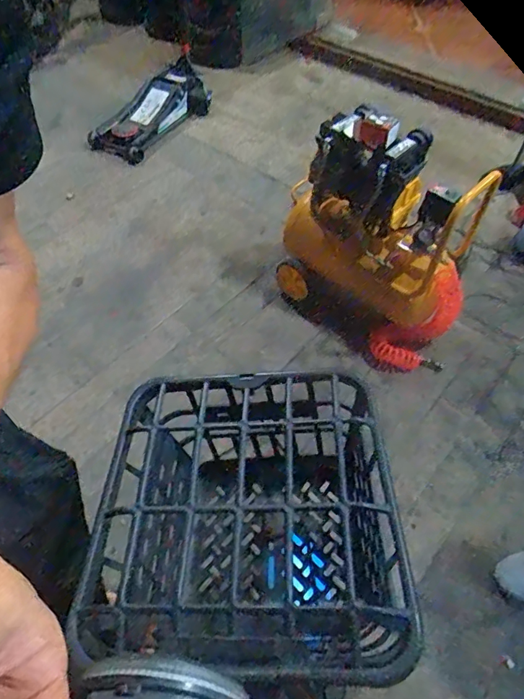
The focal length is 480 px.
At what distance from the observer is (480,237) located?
5.918 feet

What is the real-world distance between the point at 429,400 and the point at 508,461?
25.9 centimetres

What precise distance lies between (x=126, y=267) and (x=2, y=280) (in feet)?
4.052

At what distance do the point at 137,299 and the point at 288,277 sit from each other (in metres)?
0.465

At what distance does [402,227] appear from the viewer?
1305mm

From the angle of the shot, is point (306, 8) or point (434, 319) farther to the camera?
point (306, 8)

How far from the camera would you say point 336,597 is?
0.579 m

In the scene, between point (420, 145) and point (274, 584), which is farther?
point (420, 145)

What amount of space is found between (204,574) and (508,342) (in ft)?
3.978

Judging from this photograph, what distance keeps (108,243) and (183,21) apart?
1.050 meters

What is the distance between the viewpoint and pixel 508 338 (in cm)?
146.1

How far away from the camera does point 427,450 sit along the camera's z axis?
1263 mm

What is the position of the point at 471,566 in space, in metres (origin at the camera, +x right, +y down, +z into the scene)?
(0.467, 0.483, 1.068)

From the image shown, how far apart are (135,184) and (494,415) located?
54.22 inches

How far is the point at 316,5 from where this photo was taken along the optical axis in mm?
1836

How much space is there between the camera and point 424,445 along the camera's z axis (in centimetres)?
127.1

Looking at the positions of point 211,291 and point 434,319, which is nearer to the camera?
point 434,319

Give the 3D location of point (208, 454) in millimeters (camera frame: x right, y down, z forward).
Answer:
(-74, 145, 662)

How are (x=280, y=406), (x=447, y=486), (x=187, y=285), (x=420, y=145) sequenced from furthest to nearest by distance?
(x=187, y=285), (x=447, y=486), (x=420, y=145), (x=280, y=406)

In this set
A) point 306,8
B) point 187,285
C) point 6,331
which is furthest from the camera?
point 306,8

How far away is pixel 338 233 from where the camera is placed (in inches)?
52.86

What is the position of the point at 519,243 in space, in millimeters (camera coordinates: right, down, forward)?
(826, -341, 1540)

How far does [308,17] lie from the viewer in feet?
6.183
